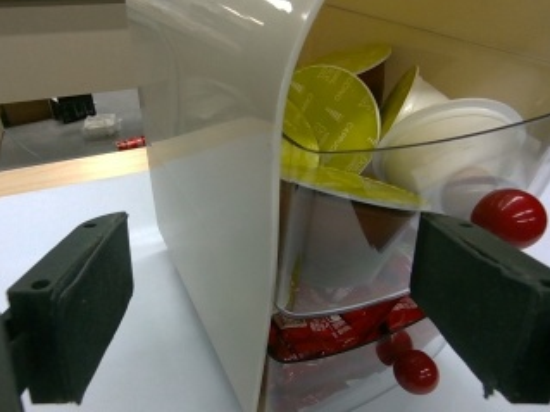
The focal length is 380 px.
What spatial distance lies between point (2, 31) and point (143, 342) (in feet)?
4.707

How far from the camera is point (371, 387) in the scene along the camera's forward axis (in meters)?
0.185

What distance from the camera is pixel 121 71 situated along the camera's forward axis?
56.12 inches

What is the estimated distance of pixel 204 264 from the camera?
0.168m

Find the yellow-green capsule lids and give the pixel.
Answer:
(333,116)

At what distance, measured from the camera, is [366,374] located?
171 mm

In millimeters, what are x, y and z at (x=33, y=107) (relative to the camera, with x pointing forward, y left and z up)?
(1871, 1282, 523)

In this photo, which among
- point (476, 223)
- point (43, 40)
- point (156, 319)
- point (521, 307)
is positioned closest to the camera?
point (521, 307)

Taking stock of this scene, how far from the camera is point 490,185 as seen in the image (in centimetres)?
11.5

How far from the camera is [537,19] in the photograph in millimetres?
145

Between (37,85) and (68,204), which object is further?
(37,85)

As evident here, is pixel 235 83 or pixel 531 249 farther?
pixel 531 249

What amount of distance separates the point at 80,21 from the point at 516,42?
1.474 metres

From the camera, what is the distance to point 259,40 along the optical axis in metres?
0.081

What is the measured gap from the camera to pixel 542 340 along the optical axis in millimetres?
69

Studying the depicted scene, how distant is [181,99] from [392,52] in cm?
12.1

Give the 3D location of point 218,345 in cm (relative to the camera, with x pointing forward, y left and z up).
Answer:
(18.2, 2.8, -6.9)

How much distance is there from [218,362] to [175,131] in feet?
0.445
